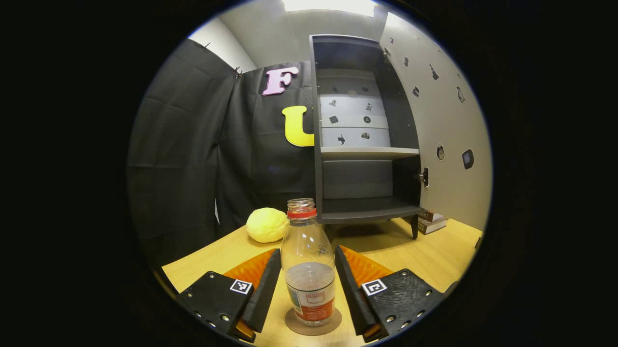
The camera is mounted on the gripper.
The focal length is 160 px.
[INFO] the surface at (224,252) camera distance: 0.393 meters
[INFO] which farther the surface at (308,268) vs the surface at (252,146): the surface at (252,146)
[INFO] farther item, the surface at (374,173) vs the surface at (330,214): the surface at (374,173)
